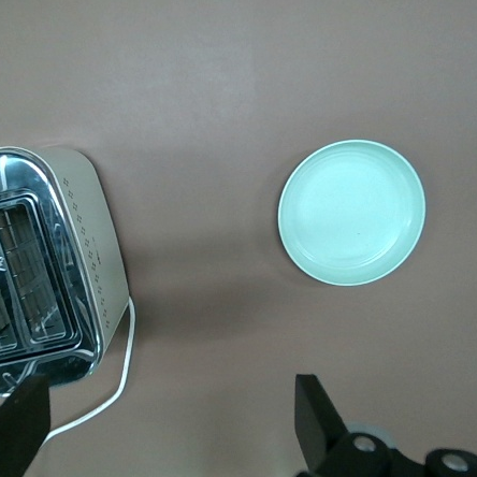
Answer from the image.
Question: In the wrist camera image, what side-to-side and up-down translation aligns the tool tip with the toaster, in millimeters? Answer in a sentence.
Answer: Centering the claw on the toaster means moving it 179 millimeters left and 31 millimeters up.

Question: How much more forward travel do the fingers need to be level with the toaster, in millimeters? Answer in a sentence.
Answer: In the pointing direction, the distance still to close between the jaws and the toaster is 261 millimeters.

